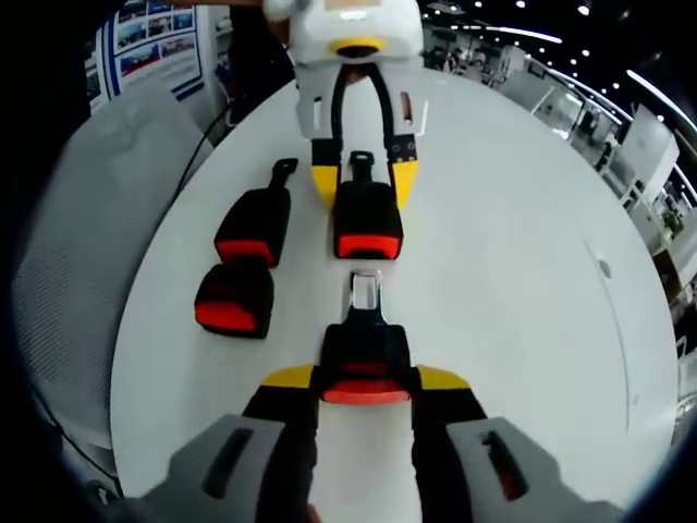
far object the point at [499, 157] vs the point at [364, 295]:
The point at [499, 157]
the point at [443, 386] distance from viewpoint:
8.5 cm
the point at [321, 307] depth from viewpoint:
15.6 cm
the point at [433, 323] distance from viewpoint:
15.3 cm
